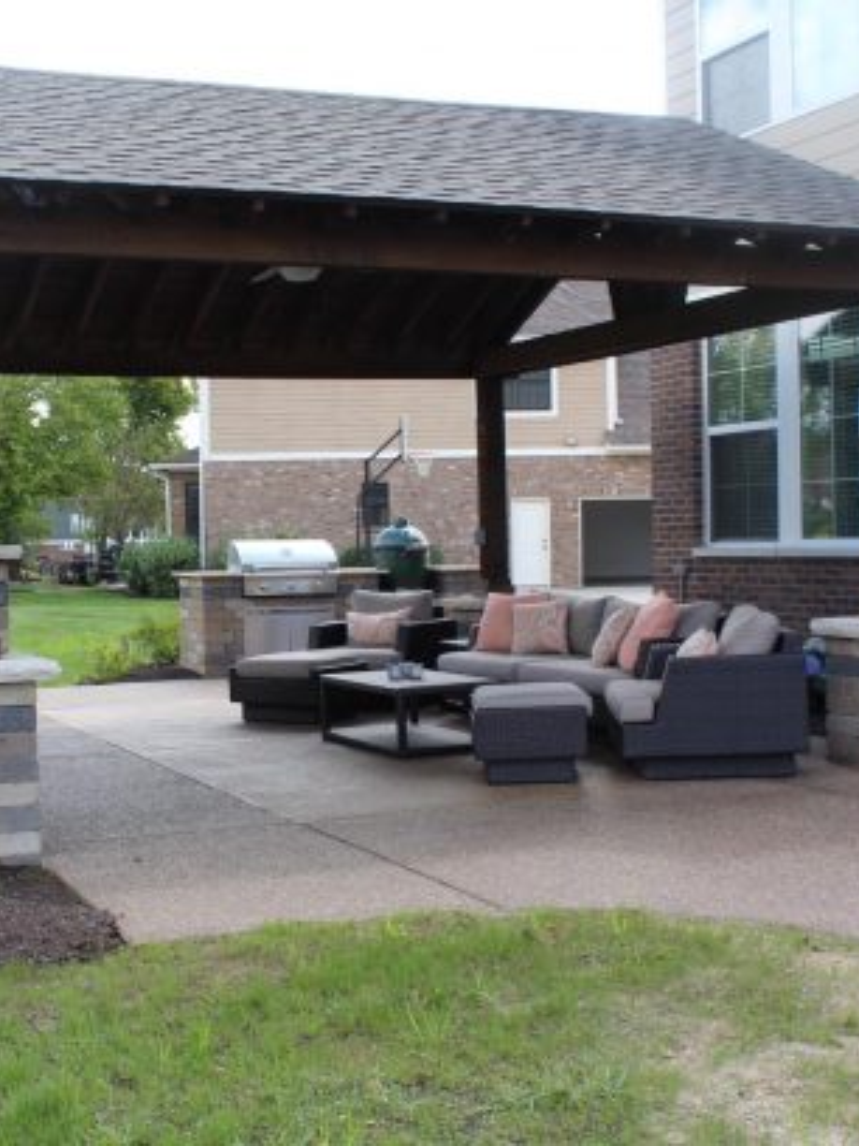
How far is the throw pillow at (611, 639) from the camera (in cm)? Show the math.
Opposite edges: (626, 603), (597, 667)
Real span ≈ 44.4 cm
Span in the image = √((626 − 597)² + (667 − 603)²) = 70 px
Focal length ≈ 1510 px
Distance from the camera = focal length × real span ÷ span in the image = 1510 × 44.4 ÷ 70 = 957.8 cm
